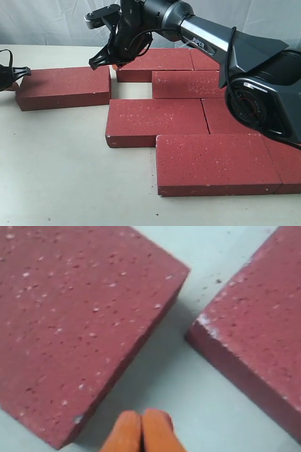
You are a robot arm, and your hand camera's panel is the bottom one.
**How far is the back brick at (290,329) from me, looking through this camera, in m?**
0.195 m

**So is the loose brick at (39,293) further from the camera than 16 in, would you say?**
nope

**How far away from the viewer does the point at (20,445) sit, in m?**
0.217 m

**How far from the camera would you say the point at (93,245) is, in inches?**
7.4 in

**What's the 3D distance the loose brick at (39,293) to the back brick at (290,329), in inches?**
5.3 in

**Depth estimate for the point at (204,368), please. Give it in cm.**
23.4 cm

